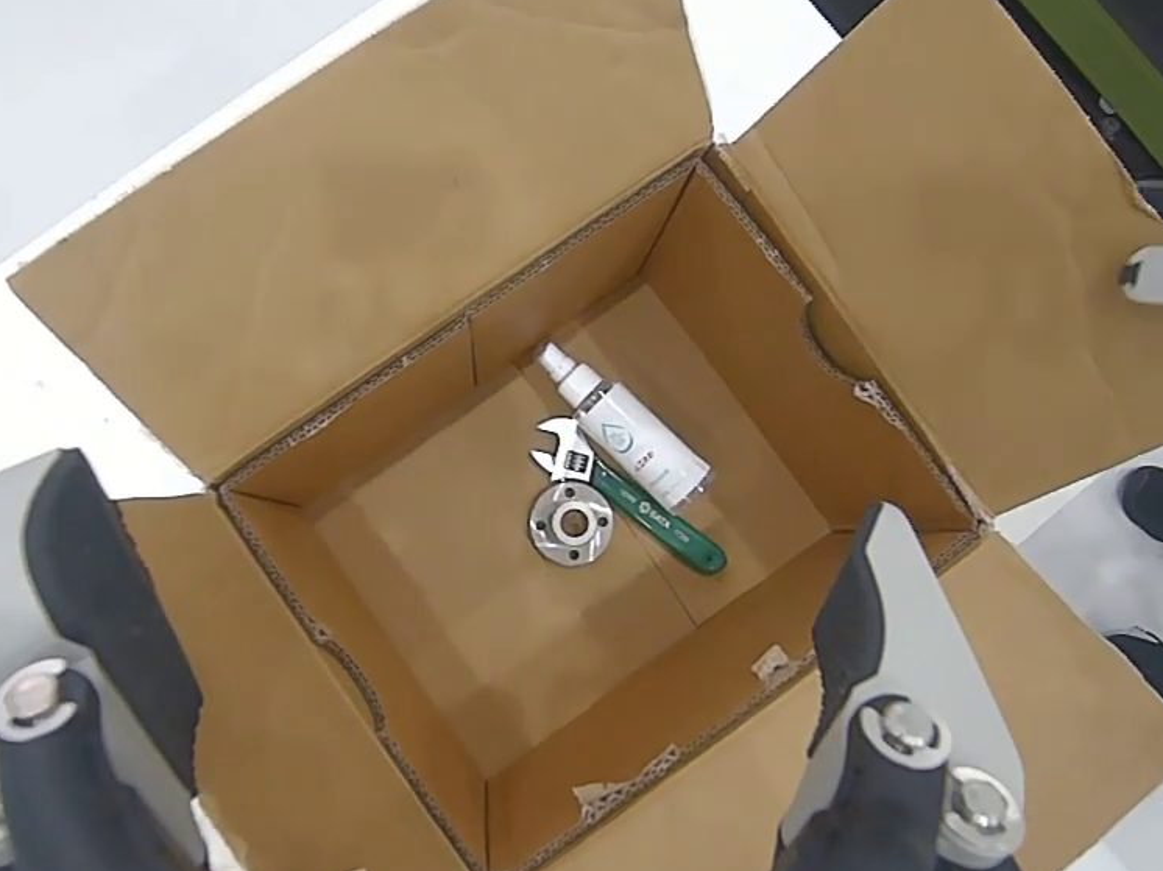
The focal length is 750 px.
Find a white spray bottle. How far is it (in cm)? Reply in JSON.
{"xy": [635, 441], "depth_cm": 48.7}
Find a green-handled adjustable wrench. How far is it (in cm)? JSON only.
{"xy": [572, 465], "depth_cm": 51.4}
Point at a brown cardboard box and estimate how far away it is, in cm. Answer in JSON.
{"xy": [870, 298], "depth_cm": 35.4}
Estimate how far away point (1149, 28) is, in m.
0.812
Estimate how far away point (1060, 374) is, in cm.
32.1
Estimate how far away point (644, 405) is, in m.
0.493
